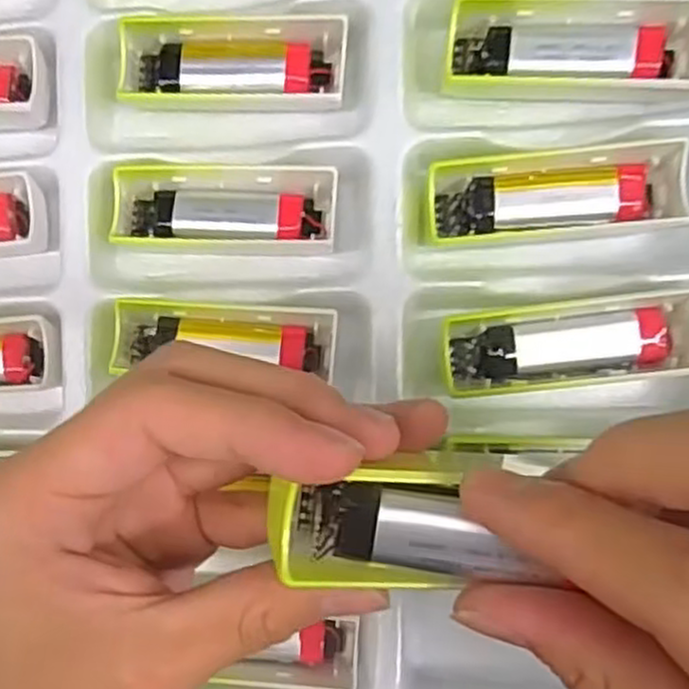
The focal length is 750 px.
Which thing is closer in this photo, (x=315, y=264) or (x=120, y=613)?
(x=120, y=613)

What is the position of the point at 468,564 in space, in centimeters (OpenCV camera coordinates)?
(2.5, 4.6, 15.8)

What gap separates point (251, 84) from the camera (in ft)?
0.91

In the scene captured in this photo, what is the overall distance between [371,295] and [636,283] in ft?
0.28

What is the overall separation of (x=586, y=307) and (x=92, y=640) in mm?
196

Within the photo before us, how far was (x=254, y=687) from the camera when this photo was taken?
25.5cm

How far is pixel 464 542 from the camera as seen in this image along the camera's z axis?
0.16 m

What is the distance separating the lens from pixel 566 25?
282 millimetres

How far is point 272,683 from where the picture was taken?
0.26 metres

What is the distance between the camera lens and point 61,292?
26.8cm

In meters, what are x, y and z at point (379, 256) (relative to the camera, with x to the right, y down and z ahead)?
(0.010, -0.029, 0.273)

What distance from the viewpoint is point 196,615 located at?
0.528 feet

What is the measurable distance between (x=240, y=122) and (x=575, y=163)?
118 millimetres

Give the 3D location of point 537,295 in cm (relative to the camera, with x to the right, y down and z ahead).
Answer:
(6.3, -1.5, 27.8)

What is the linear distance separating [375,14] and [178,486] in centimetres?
18.0

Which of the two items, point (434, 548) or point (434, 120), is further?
point (434, 120)

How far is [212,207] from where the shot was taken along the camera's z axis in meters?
0.28

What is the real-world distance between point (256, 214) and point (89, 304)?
2.71 inches

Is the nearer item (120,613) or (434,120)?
(120,613)

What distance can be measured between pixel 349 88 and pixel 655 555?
211 millimetres

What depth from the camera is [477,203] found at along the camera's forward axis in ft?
0.91
